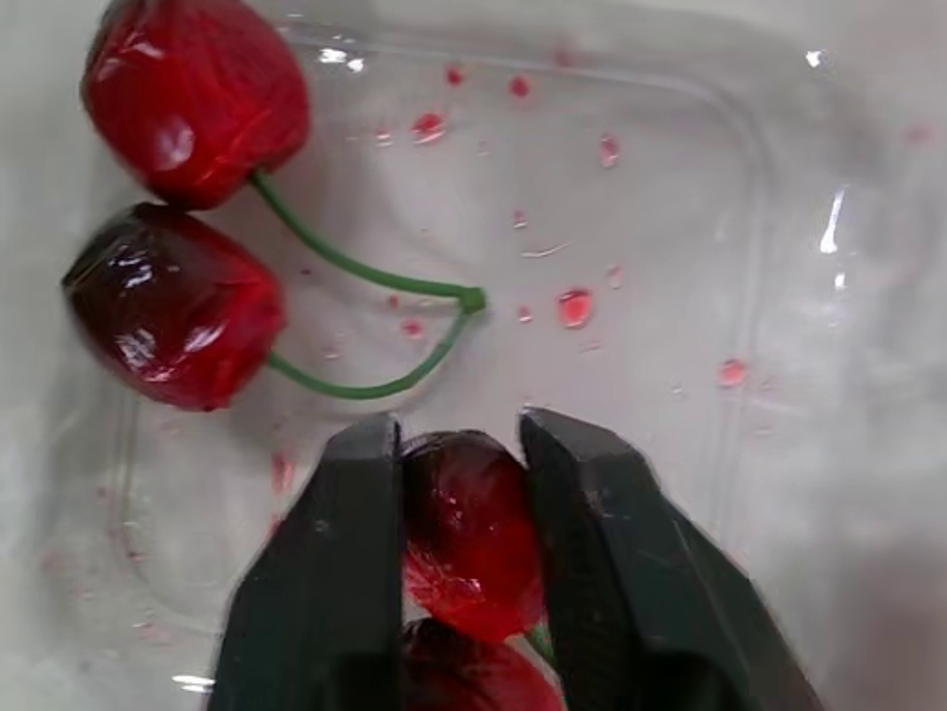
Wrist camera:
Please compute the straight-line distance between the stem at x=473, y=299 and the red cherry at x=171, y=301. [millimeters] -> 47mm.
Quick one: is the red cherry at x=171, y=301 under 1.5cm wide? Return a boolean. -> False
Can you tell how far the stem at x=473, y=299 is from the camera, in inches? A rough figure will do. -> 5in.
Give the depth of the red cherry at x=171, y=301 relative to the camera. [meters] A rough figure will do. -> 0.10m.
